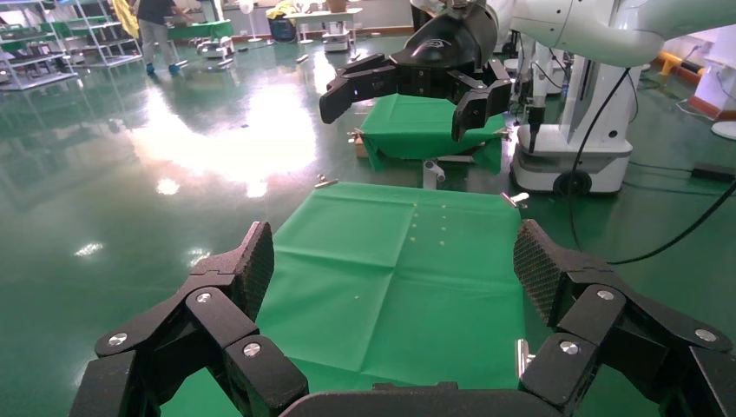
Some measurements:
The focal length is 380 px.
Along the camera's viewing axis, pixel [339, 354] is 66 cm out.
